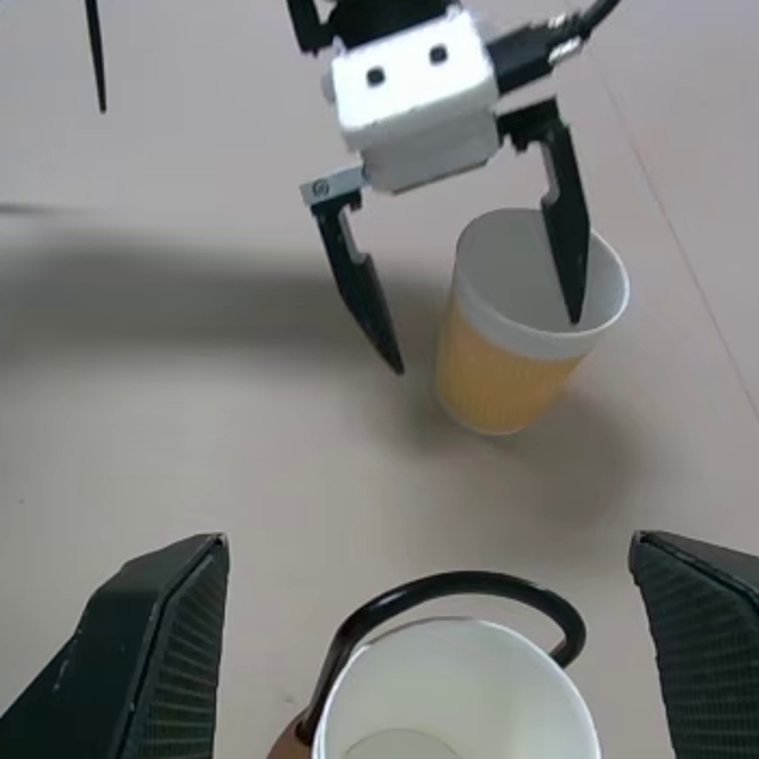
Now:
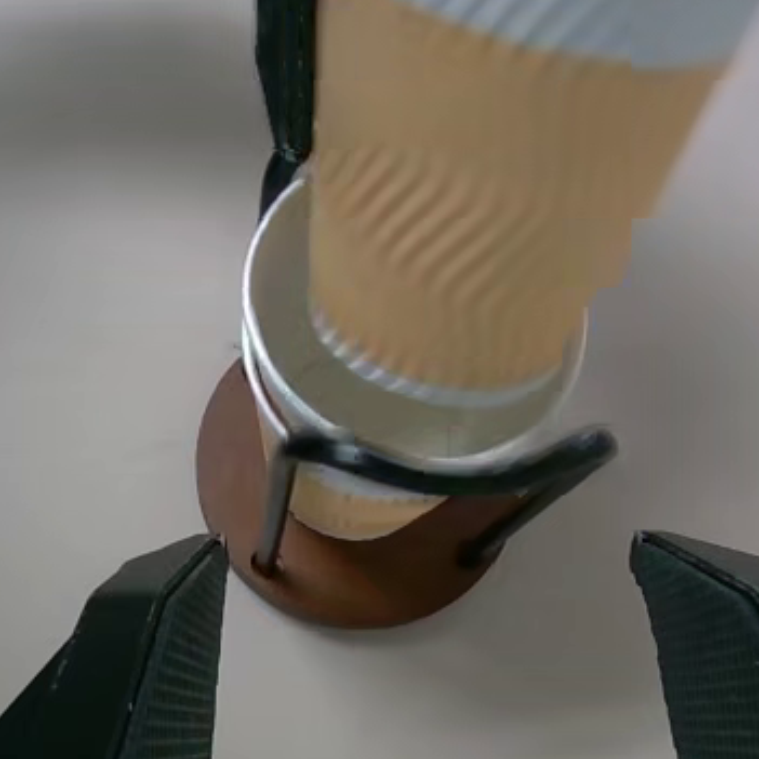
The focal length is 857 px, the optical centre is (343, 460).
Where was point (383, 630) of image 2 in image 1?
out of view
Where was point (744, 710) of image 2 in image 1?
on the gripper
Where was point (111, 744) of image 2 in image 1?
on the gripper
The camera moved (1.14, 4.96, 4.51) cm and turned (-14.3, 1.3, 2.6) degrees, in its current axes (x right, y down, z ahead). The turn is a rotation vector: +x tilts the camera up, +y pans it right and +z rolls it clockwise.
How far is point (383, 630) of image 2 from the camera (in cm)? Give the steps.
Match in image 1: out of view, so can't triangulate
Depth ≈ 26.6 cm
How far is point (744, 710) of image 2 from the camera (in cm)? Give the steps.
Match in image 1: it moves with the camera, so can't triangulate
Depth ≈ 7.7 cm
